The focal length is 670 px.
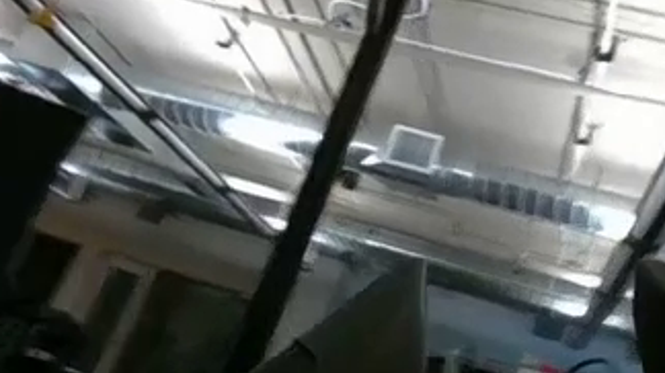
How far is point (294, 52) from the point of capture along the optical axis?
11.757ft

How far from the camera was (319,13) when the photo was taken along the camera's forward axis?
3.222m

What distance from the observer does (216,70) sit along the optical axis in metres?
4.074

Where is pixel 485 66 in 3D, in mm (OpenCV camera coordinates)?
(744, -586, 3155)

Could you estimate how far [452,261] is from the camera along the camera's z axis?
5289mm

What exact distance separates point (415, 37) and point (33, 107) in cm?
172.2

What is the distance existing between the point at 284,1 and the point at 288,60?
53.5 centimetres

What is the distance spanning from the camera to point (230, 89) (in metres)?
4.255

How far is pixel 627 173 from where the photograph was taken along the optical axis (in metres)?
3.595

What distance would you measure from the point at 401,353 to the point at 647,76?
3101 millimetres

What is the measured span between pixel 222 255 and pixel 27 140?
3946mm

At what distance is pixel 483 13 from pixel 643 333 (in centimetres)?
293.3

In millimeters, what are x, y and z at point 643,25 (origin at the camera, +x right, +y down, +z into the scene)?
(1258, -659, 2510)

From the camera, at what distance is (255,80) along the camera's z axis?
13.264 feet

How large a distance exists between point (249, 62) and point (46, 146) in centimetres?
183.9

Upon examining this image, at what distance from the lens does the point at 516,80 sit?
3.211 m

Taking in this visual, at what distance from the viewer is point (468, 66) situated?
3240 mm

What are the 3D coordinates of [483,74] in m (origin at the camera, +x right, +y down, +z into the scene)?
(0.760, -0.565, 3.268)
